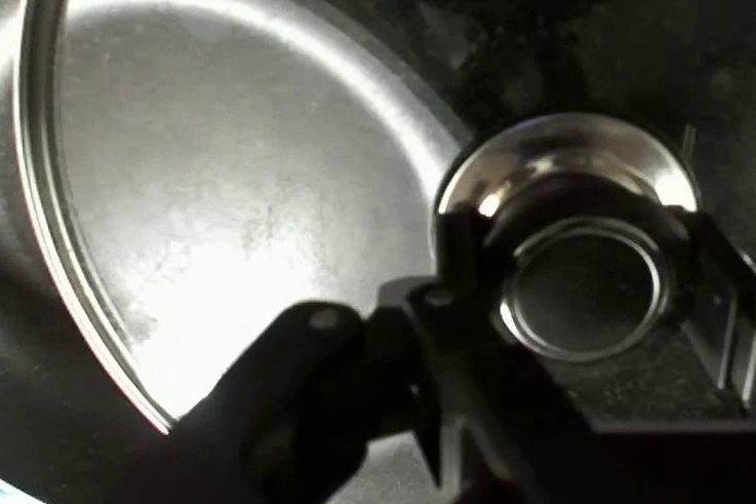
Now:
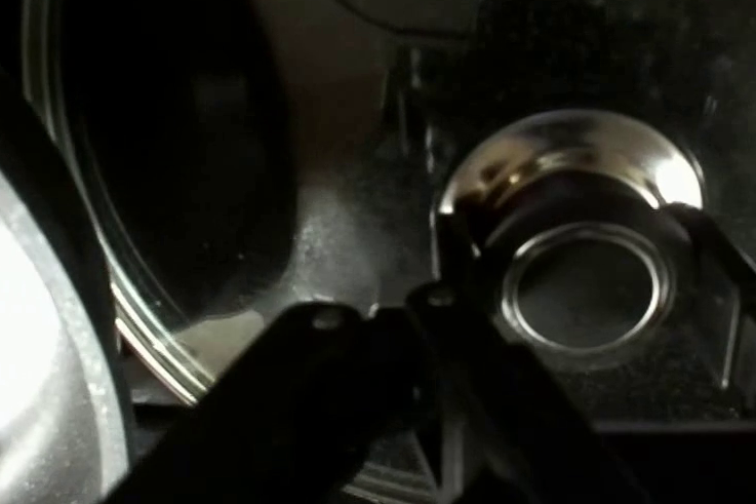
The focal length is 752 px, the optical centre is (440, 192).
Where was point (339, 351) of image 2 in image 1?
on the gripper
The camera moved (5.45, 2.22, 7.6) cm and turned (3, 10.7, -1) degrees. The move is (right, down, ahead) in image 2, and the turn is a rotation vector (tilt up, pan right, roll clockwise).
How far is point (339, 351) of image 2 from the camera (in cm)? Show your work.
Same point in image 1: it moves with the camera, so can't triangulate
Estimated depth ≈ 11.0 cm
